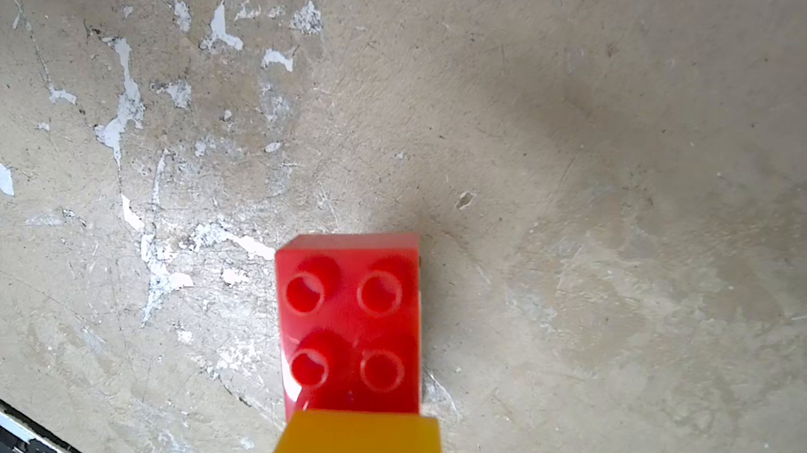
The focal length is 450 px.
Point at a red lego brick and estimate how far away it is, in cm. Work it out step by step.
Position in the image: (347, 276)
Edge pixels: (280, 327), (420, 321)
Size in the image = sqrt((420 - 280)**2 + (327 - 321)**2) = 140 px
True size ~ 3.2 cm
Depth = focal length * true size / size in the image = 450 * 3.2 / 140 = 10.3 cm
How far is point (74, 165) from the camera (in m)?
0.248
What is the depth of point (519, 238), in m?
0.223
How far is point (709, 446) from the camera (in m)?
0.231
